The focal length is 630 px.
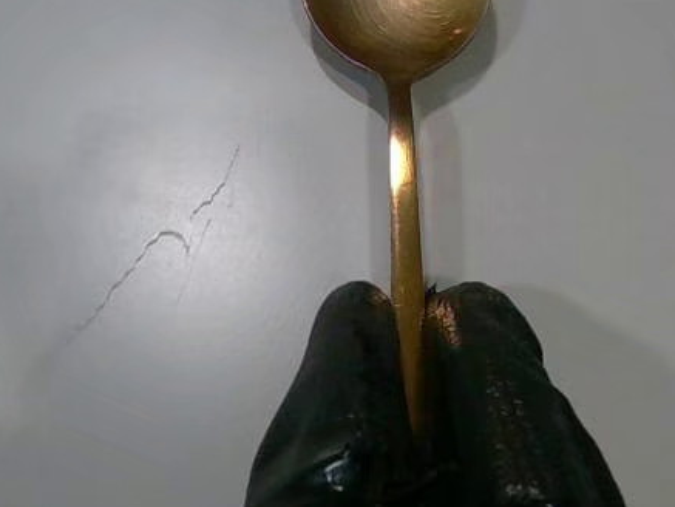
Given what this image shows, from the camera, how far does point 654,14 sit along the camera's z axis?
0.405 feet

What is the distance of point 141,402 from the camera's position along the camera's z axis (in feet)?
0.371

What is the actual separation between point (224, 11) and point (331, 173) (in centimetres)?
4.2

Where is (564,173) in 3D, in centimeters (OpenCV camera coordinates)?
(4.3, -1.5, 11.7)

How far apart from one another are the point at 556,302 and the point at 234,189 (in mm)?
64

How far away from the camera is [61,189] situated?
122mm

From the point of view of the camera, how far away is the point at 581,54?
12.2cm

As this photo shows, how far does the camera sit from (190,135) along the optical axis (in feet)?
0.407

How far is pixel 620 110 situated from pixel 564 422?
76mm

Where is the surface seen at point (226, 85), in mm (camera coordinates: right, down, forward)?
(-22, -34, 126)

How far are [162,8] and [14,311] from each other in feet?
0.219

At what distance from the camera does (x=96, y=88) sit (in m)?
0.127

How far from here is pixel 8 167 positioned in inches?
4.86

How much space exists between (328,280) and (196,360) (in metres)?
0.028

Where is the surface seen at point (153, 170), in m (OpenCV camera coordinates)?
(-0.036, -0.016, 0.123)

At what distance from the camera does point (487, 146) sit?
119mm

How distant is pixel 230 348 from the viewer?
0.114 metres

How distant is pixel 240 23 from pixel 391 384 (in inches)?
3.43
